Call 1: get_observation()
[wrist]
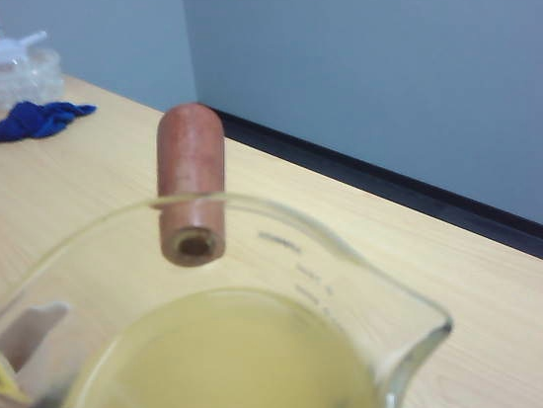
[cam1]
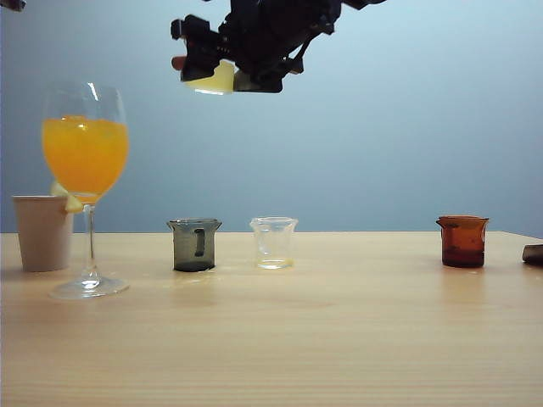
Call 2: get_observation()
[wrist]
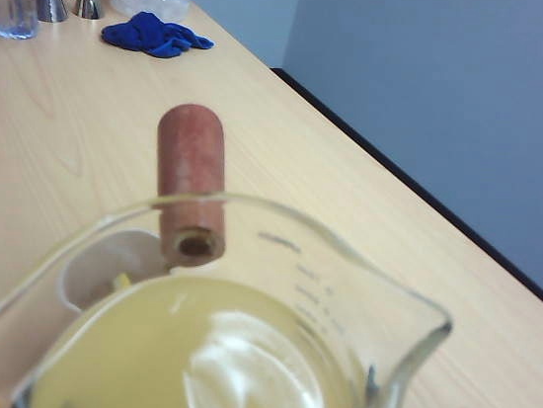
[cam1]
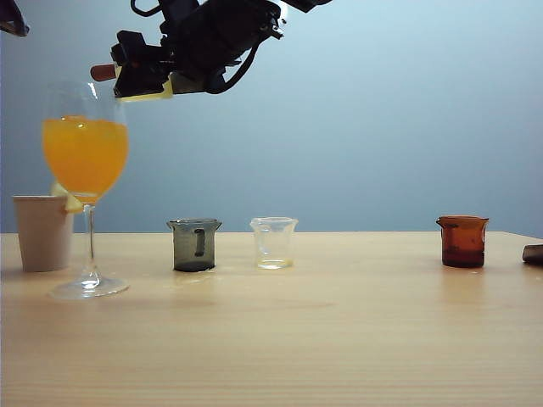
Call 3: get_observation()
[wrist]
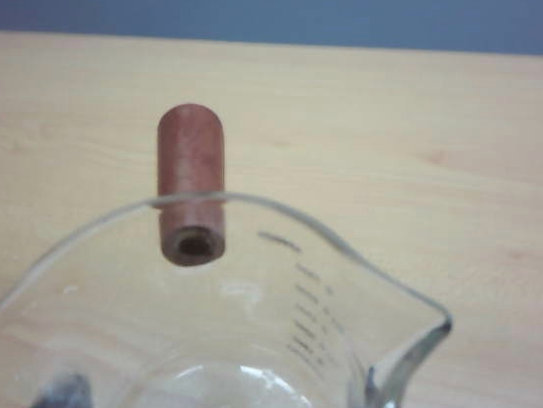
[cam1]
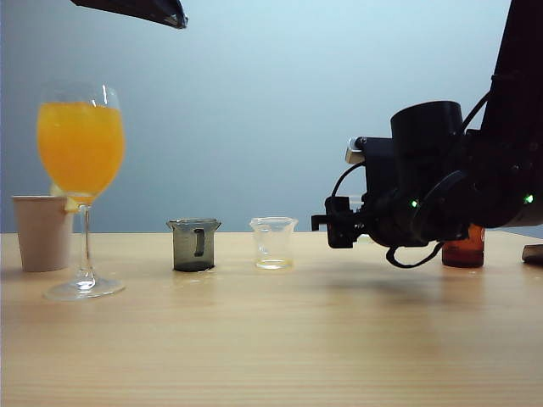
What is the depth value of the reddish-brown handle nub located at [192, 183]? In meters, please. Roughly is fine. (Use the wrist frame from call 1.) about 0.1 m
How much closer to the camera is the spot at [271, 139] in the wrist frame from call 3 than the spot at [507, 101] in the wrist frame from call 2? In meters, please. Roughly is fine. 1.3 m
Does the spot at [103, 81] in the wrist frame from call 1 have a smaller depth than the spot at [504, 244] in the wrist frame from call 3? nope
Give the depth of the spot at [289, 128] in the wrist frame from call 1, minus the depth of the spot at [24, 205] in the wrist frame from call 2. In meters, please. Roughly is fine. 1.9 m
